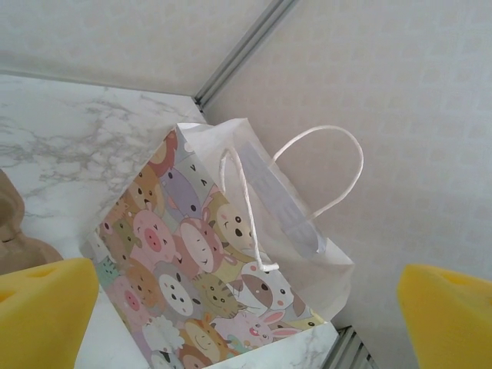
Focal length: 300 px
(1) Need the vertical delta between the gripper's pointing axis and the bag at (181, 278) in end-effector coordinates. No need to be exact.
Solution: 16cm down
(2) The bag at (181, 278): still ahead of the fingertips after they advance 23cm in the direction they face?
Solution: No
(3) Determine the left-right offset of the bag at (181, 278) from the fingertips. No need to be exact.
Solution: 7cm to the left
